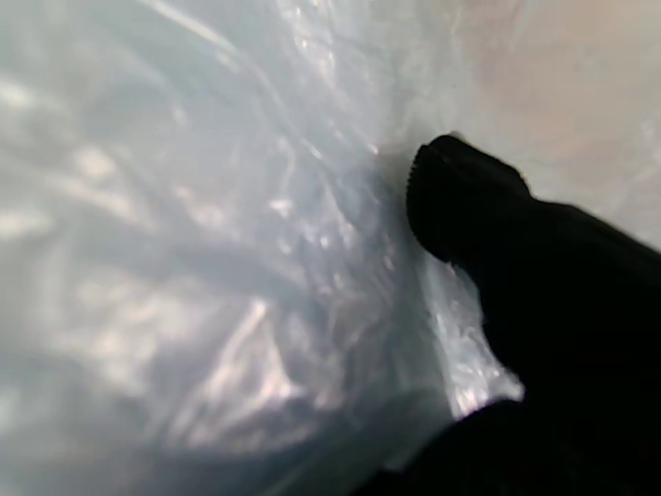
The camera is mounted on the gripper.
The estimated distance from the surface at x=138, y=184 to the surface at x=162, y=140 is ten millimetres.
The range from the camera to the surface at x=138, y=184 is seventy-five millimetres.
Going straight from the surface at x=74, y=114 to the surface at x=83, y=120 covers two millimetres.
